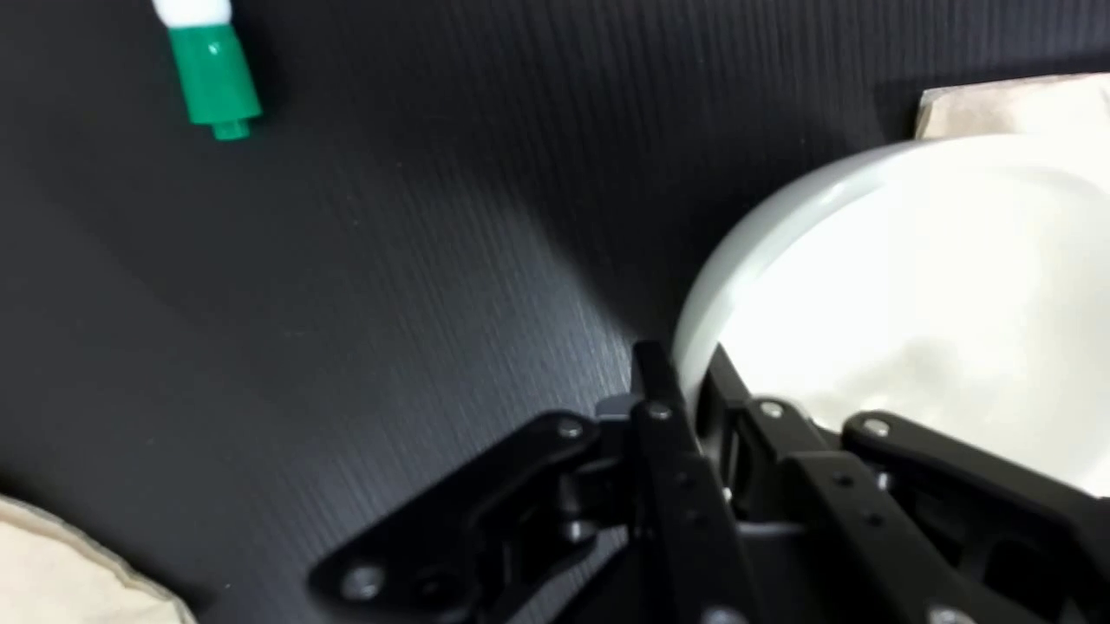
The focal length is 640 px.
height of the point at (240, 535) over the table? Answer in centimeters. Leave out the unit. 0.0
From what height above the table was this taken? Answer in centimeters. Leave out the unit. 18.9
